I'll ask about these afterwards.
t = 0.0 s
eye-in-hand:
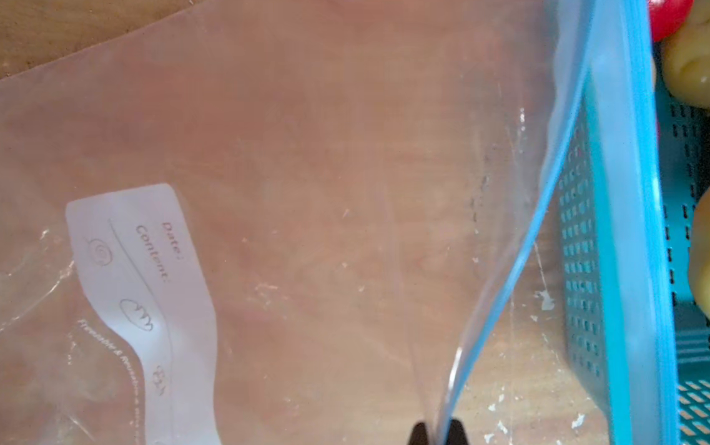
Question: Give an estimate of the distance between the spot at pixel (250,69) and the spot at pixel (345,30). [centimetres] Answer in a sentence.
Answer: As the crow flies, the spot at pixel (250,69) to the spot at pixel (345,30) is 7.0 cm.

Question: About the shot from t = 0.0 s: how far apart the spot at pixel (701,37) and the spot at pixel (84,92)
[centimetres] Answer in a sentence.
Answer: Going straight from the spot at pixel (701,37) to the spot at pixel (84,92) covers 41.2 cm.

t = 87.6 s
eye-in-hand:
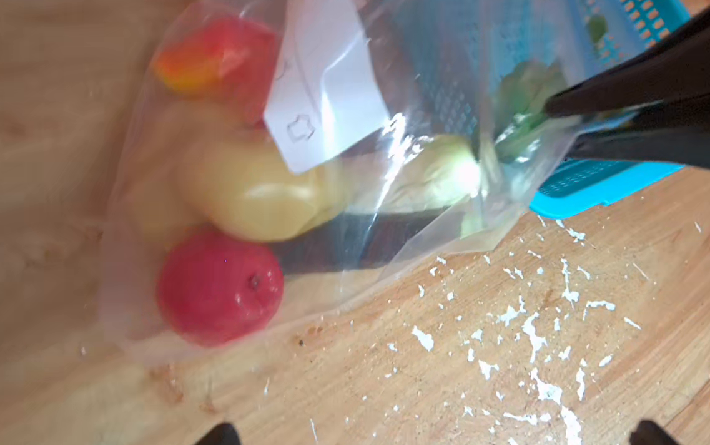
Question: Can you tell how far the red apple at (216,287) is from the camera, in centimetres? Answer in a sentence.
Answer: The red apple at (216,287) appears at a camera distance of 23.1 cm.

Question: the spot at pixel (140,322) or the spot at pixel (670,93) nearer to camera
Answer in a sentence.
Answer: The nearer to the camera, of the spot at pixel (140,322) and the spot at pixel (670,93), is the spot at pixel (670,93).

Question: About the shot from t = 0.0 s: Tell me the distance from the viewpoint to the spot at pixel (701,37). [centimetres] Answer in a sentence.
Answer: The spot at pixel (701,37) lies at roughly 25.0 cm from the camera.

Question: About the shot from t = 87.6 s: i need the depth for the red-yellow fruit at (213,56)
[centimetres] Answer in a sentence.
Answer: From the lens, the red-yellow fruit at (213,56) is about 26.4 cm away.

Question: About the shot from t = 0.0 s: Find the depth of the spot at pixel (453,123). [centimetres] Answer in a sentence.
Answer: The distance between the lens and the spot at pixel (453,123) is 29.4 cm.

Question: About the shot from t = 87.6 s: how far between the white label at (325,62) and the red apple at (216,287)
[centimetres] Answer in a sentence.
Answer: A string stretched from the white label at (325,62) to the red apple at (216,287) would measure 11.9 cm.

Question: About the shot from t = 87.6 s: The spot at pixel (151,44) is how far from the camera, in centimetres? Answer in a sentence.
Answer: The camera sees the spot at pixel (151,44) at a depth of 34.5 cm.

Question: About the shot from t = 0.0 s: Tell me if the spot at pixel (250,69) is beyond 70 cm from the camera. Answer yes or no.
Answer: no

